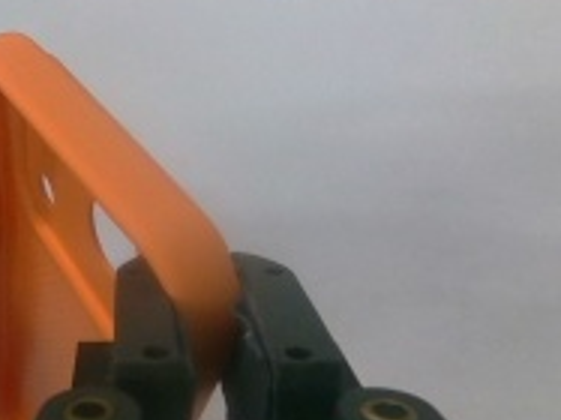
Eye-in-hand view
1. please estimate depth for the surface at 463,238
9 inches from the camera.
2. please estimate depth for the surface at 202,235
4 inches from the camera.
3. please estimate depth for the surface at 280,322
3 inches from the camera.
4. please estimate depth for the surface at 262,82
12 inches from the camera.
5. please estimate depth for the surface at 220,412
9 inches from the camera.
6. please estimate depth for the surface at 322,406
3 inches from the camera.
